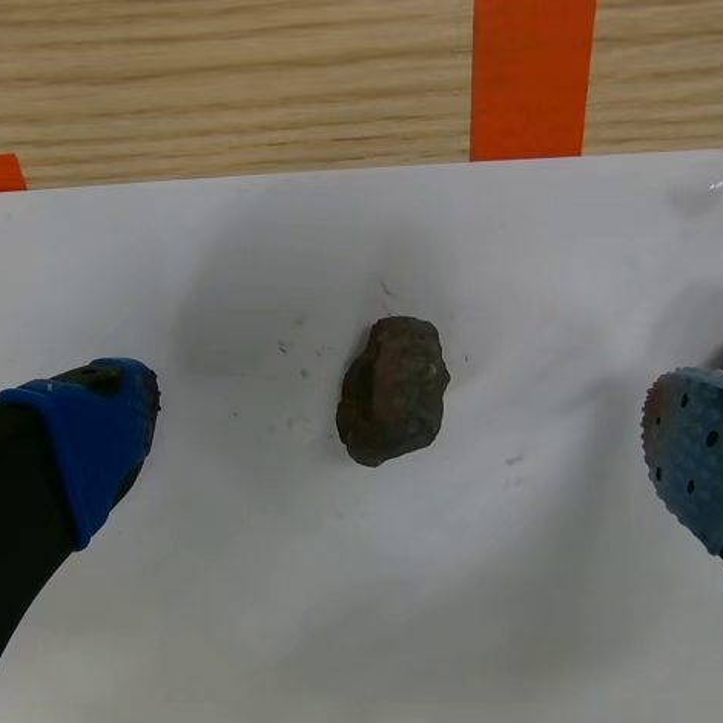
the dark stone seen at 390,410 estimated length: 2.9cm
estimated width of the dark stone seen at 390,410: 2.0cm
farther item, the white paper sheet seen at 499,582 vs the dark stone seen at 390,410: The white paper sheet
